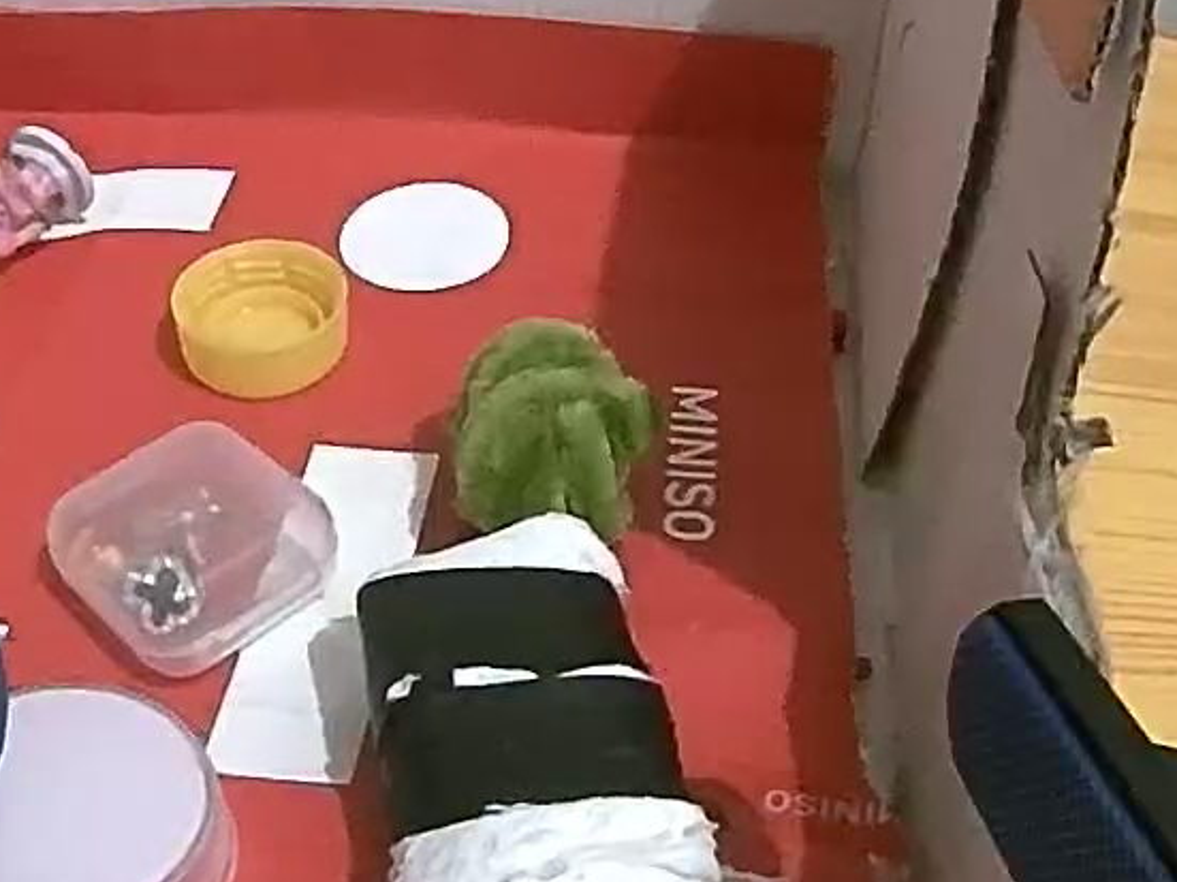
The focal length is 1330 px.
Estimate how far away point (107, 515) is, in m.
0.179
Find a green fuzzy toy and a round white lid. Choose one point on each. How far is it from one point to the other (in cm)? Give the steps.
Green fuzzy toy: pixel (556, 428), depth ≈ 17.7 cm
Round white lid: pixel (92, 814), depth ≈ 13.9 cm
Gap in the image plane ≈ 6.9 cm
Depth gap = 17.7 - 13.9 = 3.8 cm
Distance = sqrt(gap in the image plane^2 + depth gap^2) = sqrt(6.9^2 + 3.8^2) = 7.9 cm
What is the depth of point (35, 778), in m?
0.143
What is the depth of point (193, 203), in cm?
25.6
